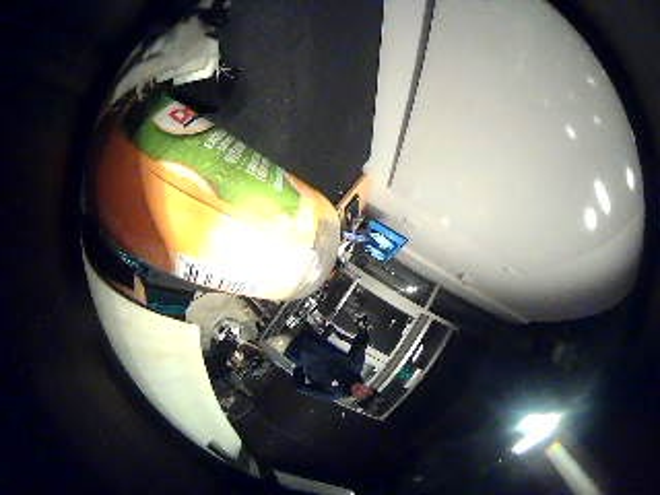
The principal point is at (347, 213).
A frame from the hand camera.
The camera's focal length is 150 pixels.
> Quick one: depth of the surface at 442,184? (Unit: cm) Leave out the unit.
79
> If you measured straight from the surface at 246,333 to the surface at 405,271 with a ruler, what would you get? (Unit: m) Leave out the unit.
2.70
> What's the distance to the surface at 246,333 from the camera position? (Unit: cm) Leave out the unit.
172
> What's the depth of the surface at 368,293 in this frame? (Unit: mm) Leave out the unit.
2187
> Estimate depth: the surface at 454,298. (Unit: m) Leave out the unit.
1.99
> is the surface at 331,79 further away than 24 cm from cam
Yes.
